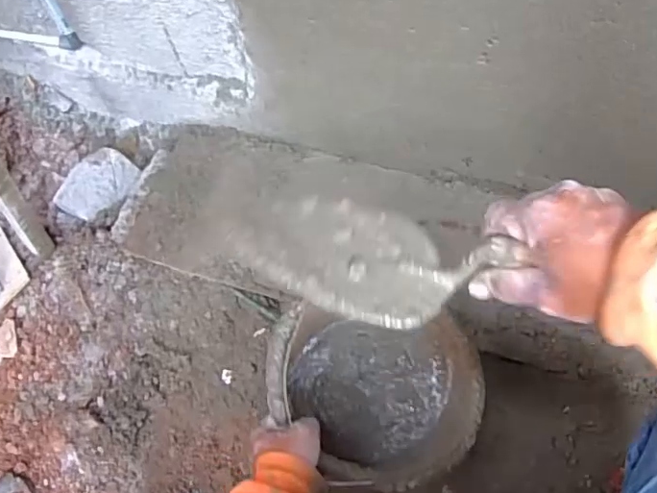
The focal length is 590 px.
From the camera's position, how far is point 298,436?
53.6 centimetres

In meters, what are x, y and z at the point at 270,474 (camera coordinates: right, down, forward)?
(-0.056, 0.202, 0.499)

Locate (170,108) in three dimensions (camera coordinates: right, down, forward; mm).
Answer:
(-299, -252, 1052)

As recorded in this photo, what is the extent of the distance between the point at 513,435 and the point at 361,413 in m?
0.225

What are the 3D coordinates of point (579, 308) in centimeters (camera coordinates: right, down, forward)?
(13.6, 3.5, 30.1)

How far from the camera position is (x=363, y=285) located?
360 mm

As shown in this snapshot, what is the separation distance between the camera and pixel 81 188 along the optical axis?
1079 mm

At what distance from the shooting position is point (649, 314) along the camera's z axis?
0.268 meters

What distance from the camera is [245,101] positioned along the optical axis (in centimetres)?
94.0

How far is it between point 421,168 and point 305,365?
377 millimetres

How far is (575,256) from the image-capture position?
0.295 metres

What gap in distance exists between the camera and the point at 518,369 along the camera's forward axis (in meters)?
0.798

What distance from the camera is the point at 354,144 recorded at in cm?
92.2

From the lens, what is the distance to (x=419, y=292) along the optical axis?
36.4 cm
